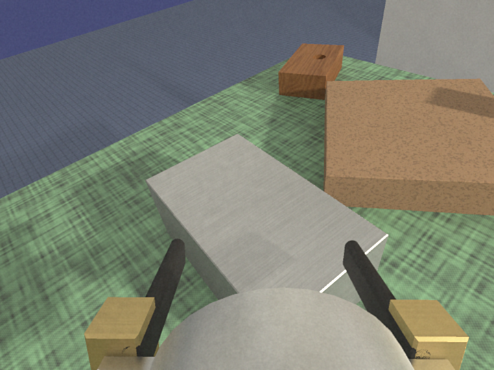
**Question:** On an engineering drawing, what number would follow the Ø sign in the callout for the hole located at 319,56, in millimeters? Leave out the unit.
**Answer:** 21

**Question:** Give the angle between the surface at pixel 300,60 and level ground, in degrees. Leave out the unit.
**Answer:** 0

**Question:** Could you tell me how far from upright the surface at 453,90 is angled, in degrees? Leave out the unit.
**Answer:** 90

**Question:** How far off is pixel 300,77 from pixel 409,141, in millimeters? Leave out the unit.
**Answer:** 219

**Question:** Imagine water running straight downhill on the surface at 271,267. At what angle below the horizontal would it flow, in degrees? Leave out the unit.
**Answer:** 0

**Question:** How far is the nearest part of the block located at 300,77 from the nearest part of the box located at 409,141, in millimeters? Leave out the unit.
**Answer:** 23

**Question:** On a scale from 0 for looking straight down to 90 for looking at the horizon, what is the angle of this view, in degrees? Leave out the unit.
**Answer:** 48

